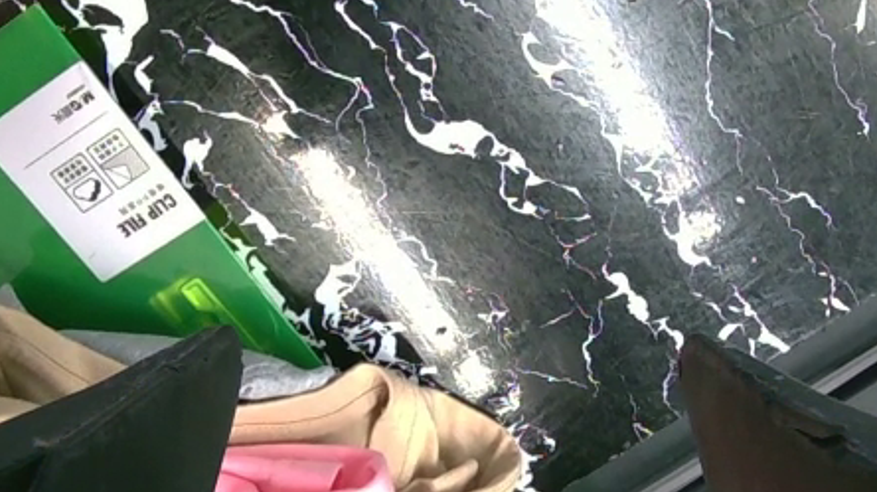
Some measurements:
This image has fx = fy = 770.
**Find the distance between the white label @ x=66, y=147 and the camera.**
284 millimeters from the camera.

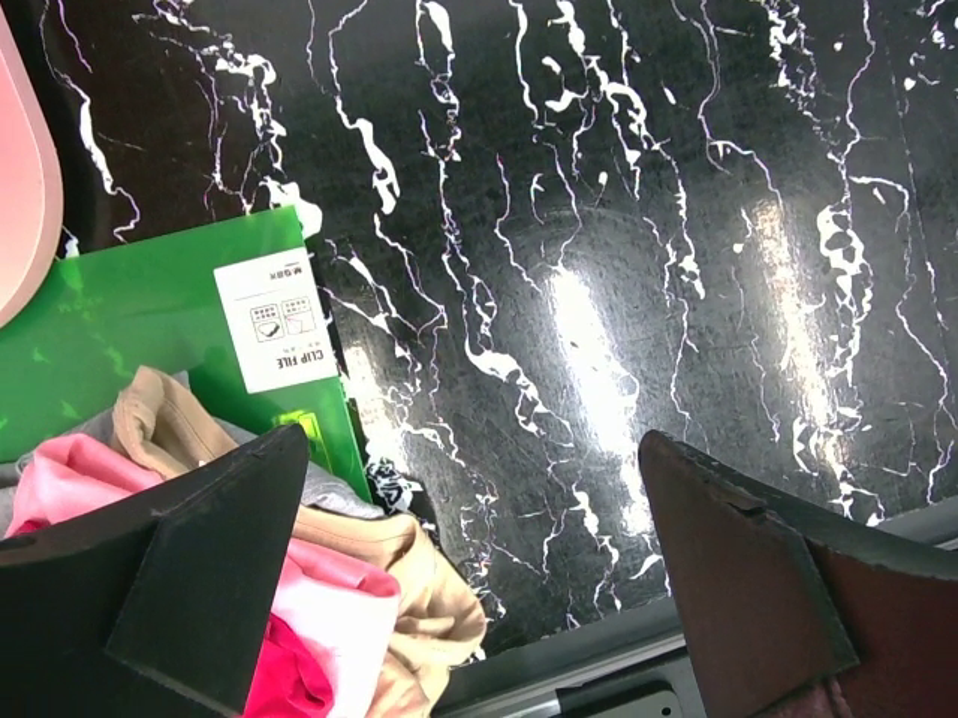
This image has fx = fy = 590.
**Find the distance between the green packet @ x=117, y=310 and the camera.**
318 millimeters from the camera.

